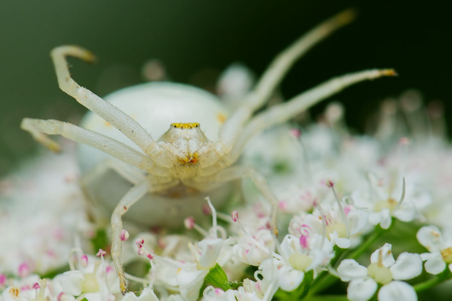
How big is the spider @ (189, 137) along its longest side? Roughly is fine.

Approx. 2 centimeters

